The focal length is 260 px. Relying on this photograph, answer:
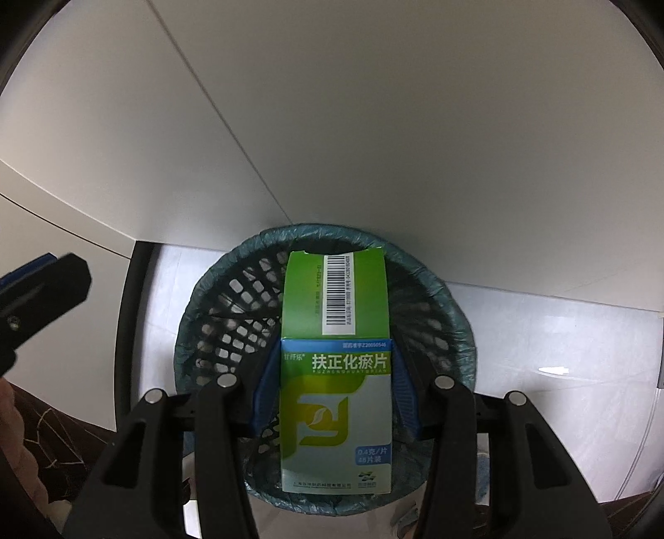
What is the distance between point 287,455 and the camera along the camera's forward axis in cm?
8.2

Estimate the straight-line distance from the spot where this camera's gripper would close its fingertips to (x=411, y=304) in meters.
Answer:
0.129

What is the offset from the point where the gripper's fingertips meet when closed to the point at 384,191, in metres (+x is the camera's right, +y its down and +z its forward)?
(0.027, -0.086, 0.023)

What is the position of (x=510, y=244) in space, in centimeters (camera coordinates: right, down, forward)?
(14.3, -2.2, 17.9)

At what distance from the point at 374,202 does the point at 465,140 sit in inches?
3.24

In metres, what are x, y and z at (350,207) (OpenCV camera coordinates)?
(0.008, -0.046, 0.183)

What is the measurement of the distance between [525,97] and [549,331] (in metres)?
0.533

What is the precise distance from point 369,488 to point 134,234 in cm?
53.8

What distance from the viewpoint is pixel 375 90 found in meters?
0.079

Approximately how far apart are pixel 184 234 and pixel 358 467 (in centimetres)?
37.9

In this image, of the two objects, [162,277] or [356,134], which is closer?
[356,134]

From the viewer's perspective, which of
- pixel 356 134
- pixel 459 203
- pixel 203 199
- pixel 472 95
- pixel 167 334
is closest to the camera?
pixel 472 95

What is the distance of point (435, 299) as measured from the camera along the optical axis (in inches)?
7.75

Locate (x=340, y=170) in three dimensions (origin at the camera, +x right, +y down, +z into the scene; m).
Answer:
(0.001, -0.057, 0.139)

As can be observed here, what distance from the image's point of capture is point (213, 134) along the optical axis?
115 millimetres

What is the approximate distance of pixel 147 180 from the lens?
6.71 inches

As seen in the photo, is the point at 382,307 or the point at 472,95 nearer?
the point at 472,95

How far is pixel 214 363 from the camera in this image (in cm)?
24.7

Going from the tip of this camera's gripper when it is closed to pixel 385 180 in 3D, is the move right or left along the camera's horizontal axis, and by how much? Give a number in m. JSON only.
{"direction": "right", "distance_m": 0.026}

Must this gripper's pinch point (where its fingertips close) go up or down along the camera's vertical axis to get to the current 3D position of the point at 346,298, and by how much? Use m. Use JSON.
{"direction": "up", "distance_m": 0.024}

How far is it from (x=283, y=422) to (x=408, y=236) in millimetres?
175

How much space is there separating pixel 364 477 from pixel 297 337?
6.8 cm

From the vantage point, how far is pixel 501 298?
419 mm

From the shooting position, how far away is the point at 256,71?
7.4 centimetres

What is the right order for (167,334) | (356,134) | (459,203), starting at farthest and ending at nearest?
(167,334) > (459,203) > (356,134)

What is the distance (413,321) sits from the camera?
25.4 cm

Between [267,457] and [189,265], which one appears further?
[189,265]
